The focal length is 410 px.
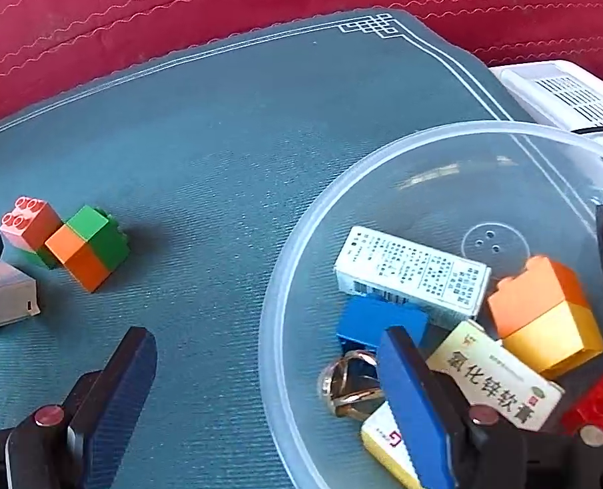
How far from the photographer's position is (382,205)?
204mm

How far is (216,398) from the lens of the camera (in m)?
0.174

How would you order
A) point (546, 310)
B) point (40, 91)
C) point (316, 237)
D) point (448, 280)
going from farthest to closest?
1. point (40, 91)
2. point (316, 237)
3. point (448, 280)
4. point (546, 310)

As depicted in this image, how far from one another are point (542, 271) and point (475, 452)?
0.292ft

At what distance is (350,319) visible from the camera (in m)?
0.153

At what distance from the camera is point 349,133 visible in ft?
0.963

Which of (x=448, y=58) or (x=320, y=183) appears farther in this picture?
(x=448, y=58)

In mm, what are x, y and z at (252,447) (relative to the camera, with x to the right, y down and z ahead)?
(-19, 86, 157)

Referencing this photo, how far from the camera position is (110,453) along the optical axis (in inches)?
2.99

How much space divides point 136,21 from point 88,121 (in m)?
0.218

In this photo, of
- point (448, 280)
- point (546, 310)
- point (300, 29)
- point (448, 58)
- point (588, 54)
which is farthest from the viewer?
point (588, 54)

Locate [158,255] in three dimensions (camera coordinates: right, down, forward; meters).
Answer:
(-0.087, 0.007, 0.241)

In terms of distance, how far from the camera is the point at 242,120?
0.332 metres

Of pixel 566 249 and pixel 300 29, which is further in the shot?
pixel 300 29

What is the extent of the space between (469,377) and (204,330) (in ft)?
0.432

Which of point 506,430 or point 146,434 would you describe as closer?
point 506,430

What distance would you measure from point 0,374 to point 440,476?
246 mm

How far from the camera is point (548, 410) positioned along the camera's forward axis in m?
0.103

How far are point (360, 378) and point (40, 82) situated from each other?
64.9 centimetres

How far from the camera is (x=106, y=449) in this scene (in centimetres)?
7.4

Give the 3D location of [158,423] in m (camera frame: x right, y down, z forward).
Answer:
(-0.064, 0.084, 0.168)

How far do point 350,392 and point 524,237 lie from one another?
126mm

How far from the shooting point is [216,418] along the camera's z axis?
168mm
